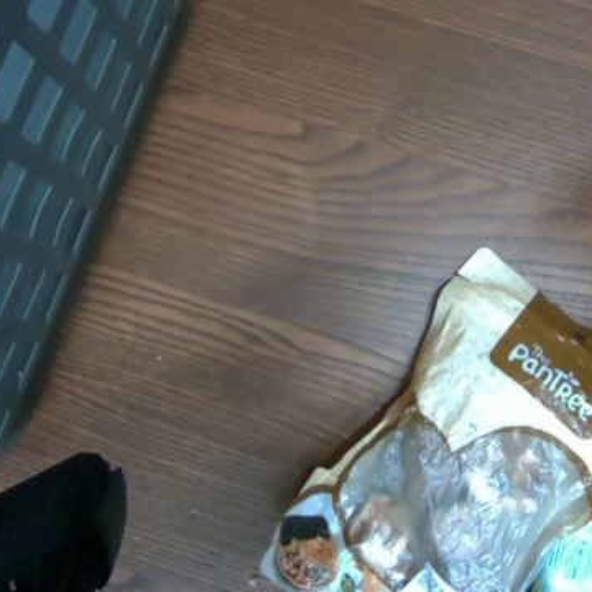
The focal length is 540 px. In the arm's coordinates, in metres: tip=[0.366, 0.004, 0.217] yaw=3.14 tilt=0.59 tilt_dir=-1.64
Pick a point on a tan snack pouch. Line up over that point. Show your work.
Tan snack pouch: pixel (536, 430)
Going straight down, the gripper lands at: (353, 403)
Error right in the image ≈ 0.097 m
Error up in the image ≈ -0.011 m
Image right, in the arm's axes = (cos(yaw), sin(yaw)) = (cos(3.14), sin(3.14)) = (-1.000, 0.002)
Image up, in the arm's axes = (-sin(yaw), cos(yaw)) = (-0.002, -1.000)
Move = error right · image right + error up · image up = 0.097 · (-1.000, 0.002) + (-0.011) · (-0.002, -1.000) = (-0.097, 0.011) m
Target = tip + move = (0.366, 0.004) + (-0.097, 0.011) = (0.269, 0.015) m
Length of the move = √((-0.097)² + 0.011²) = 0.098 m
Lined up to begin with (within 0.02 m)? 0.098 ≥ 0.02, so no
